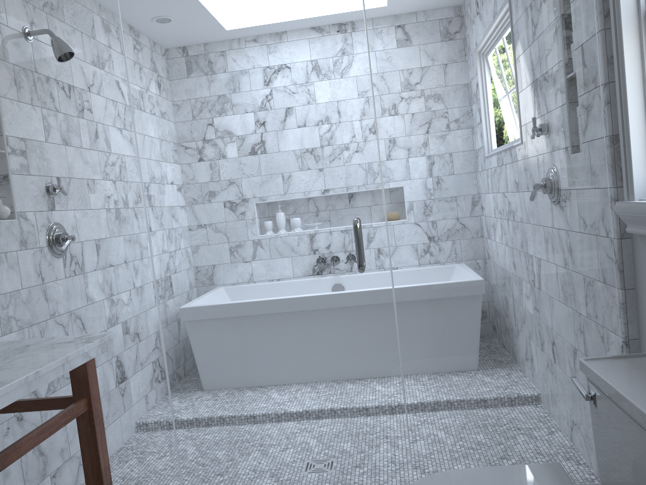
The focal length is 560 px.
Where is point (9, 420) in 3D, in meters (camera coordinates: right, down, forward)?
(-2.35, 1.34, 4.20)

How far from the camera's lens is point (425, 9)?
6.71 m

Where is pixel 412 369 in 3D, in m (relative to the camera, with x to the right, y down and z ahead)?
(0.79, 1.11, 4.89)

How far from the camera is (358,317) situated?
4962 mm

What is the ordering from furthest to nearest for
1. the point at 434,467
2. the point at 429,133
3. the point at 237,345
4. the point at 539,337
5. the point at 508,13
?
the point at 429,133 > the point at 508,13 > the point at 237,345 > the point at 539,337 > the point at 434,467

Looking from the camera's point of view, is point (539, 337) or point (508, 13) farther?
point (508, 13)

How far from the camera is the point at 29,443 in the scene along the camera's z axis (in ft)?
4.85

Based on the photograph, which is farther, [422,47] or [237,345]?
[422,47]

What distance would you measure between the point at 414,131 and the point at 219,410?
3.67 m

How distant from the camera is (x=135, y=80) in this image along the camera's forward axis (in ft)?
20.3

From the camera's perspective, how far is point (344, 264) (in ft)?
19.2

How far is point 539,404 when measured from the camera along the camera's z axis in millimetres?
4618

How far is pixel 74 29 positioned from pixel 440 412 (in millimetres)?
5175

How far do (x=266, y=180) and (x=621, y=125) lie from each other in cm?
477

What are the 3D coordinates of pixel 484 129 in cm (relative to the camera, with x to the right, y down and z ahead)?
(174, -122, 603)

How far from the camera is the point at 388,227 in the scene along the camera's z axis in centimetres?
596

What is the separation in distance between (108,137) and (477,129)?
154 inches

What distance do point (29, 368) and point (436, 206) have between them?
16.5 feet

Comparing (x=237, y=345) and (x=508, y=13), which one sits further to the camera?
(x=508, y=13)

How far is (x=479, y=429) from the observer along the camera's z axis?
4.24 metres

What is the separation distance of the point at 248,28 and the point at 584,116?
3.93 meters

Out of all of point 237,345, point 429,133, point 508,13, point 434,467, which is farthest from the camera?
point 429,133

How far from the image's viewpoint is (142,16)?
631cm
